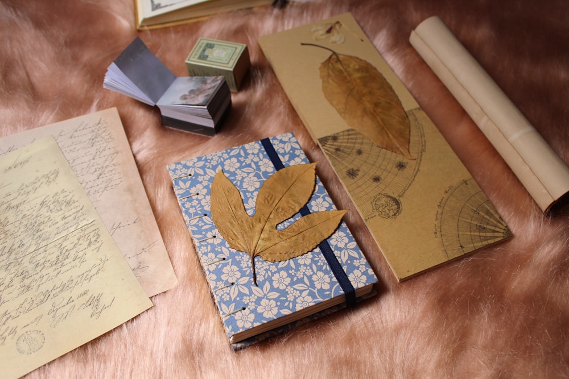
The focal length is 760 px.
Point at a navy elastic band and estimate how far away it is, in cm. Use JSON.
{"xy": [324, 242], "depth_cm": 54.8}
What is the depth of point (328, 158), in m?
0.60
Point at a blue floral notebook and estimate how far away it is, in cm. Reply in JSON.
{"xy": [262, 278], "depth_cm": 53.2}
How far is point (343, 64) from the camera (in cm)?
64.8
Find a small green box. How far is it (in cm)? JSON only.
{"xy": [219, 61], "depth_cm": 62.5}
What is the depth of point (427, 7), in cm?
69.5
